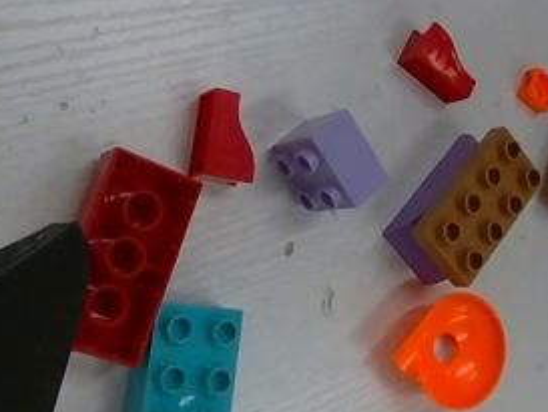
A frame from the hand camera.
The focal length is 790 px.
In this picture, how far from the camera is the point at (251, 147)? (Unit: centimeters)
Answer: 30.3
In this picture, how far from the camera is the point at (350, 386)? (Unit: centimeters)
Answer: 31.7
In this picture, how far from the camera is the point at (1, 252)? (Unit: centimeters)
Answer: 13.0
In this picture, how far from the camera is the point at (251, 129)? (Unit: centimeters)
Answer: 30.3
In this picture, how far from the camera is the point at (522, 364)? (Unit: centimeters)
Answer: 36.0
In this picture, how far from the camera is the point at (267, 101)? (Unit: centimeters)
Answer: 30.7
